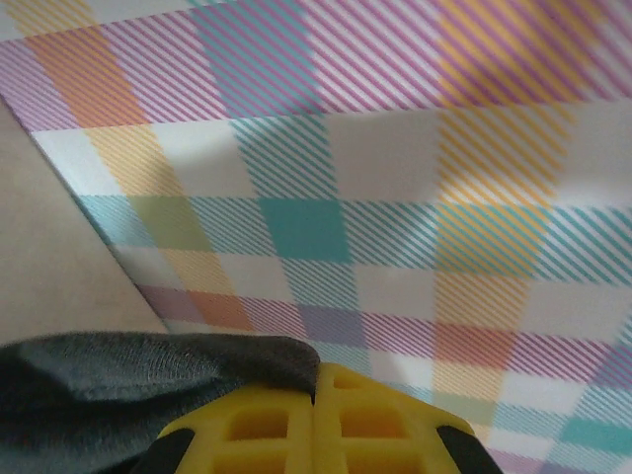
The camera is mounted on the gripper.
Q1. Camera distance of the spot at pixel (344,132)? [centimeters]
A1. 31.5 centimeters.

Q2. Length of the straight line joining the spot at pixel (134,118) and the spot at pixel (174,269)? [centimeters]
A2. About 23.3 centimeters, straight-line.

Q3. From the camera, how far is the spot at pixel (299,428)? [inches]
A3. Roughly 2.5 inches from the viewpoint.

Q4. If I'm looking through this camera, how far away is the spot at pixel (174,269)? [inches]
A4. The depth is 21.2 inches.

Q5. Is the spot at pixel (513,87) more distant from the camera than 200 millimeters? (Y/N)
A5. Y

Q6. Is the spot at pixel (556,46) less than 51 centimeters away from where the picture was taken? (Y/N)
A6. Y

